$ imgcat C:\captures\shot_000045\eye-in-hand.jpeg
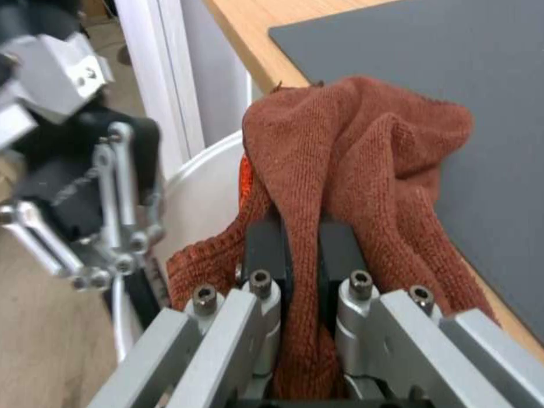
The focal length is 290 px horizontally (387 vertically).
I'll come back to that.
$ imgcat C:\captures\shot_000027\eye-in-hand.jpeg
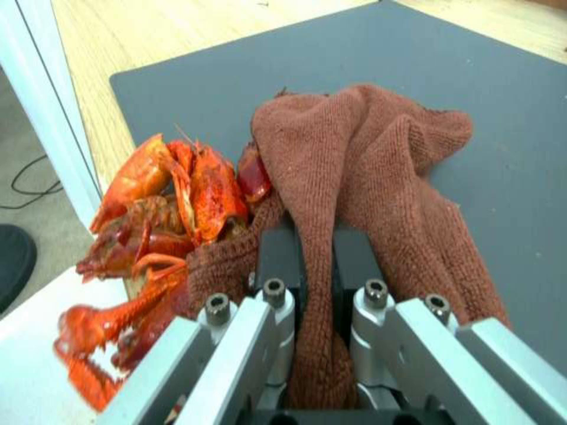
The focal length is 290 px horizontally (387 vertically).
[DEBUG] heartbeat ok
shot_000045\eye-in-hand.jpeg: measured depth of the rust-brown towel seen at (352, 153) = 14 centimetres
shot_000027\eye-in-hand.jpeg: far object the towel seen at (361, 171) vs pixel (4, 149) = pixel (4, 149)
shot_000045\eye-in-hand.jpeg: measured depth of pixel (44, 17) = 15 centimetres
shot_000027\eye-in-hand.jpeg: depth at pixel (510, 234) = 16 centimetres
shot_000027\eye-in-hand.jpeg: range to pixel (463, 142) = 18 centimetres
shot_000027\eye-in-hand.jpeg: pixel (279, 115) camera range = 17 centimetres
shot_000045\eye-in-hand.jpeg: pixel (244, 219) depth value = 14 centimetres
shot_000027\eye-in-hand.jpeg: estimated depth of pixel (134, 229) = 15 centimetres
